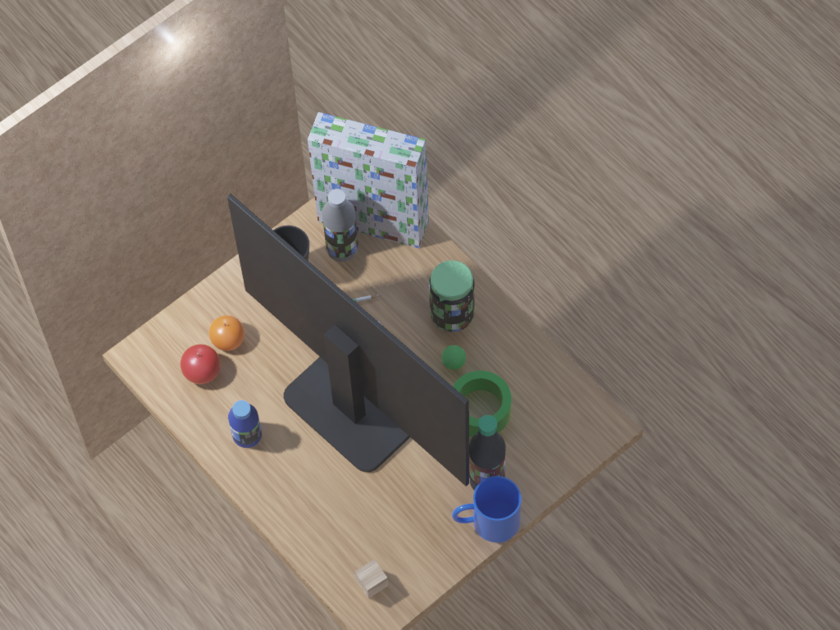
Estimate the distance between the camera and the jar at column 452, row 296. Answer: 389cm
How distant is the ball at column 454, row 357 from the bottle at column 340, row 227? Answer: 30cm
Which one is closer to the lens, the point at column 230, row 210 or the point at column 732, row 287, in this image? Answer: the point at column 230, row 210
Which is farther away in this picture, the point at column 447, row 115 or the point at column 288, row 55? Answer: the point at column 447, row 115
